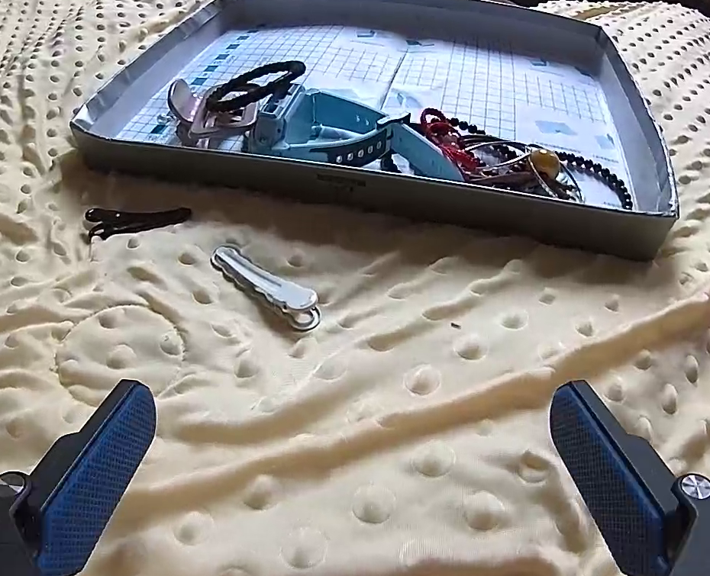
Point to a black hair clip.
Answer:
[136,220]

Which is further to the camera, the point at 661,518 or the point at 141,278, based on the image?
the point at 141,278

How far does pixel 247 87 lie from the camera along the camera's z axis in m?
0.256

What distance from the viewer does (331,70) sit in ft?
1.040

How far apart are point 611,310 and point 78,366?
21.3 centimetres

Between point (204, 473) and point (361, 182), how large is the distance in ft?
0.460

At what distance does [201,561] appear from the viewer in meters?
0.103

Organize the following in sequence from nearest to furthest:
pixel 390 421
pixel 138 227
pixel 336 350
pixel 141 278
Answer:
pixel 390 421 < pixel 336 350 < pixel 141 278 < pixel 138 227

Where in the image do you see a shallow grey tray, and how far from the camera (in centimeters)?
(369, 189), 21.2 centimeters

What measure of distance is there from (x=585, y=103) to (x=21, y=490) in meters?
0.367

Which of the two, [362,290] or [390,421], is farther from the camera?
[362,290]

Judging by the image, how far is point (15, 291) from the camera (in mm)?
171

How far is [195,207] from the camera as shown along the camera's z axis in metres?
0.226

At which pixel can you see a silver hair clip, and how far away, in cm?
(269,288), 18.6 cm

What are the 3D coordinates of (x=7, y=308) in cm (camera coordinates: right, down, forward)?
(-15.0, 1.2, 16.2)

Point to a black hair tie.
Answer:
(262,81)

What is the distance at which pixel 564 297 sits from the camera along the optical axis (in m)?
0.180

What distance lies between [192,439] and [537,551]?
0.358ft

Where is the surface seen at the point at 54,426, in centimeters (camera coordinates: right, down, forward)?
(-9.9, 4.8, 12.8)

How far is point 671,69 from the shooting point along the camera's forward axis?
0.318 meters

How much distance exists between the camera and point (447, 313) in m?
0.172
